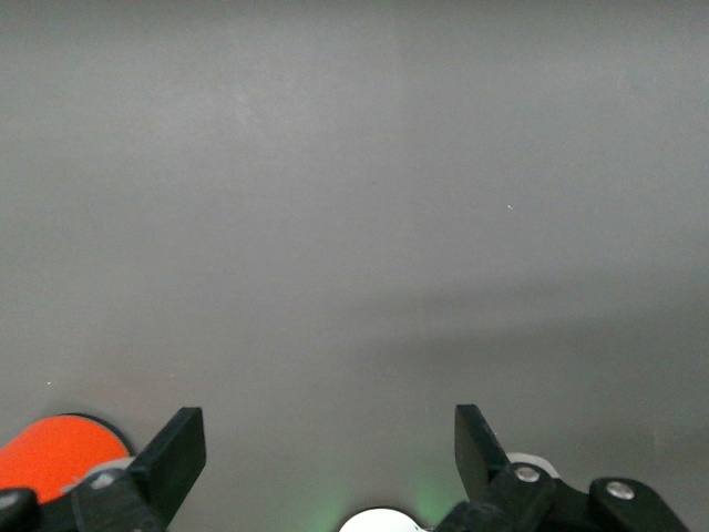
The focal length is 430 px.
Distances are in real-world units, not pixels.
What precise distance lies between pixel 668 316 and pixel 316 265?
0.518 metres

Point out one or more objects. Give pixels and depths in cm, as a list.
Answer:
- orange cylinder [57,448]: 58.6 cm

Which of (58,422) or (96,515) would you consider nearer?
(96,515)

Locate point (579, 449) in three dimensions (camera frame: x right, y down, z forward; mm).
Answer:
(345, 277, 661)

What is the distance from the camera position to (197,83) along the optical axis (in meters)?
0.551

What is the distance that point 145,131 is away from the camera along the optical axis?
1.842 ft

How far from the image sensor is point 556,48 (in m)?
0.548

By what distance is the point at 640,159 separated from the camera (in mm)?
577

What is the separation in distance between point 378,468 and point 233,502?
0.237 m

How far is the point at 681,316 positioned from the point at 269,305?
59.9 cm

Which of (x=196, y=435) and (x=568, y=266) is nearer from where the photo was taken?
(x=196, y=435)

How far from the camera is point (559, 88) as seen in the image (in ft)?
1.829

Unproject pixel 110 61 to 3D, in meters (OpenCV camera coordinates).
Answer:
(-0.317, -0.268, 0.544)

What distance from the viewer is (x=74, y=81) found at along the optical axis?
548 mm

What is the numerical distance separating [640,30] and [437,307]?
44.3 cm

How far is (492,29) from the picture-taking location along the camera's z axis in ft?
1.778

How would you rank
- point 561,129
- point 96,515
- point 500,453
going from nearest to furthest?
point 96,515
point 500,453
point 561,129

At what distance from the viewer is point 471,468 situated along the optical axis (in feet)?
0.430
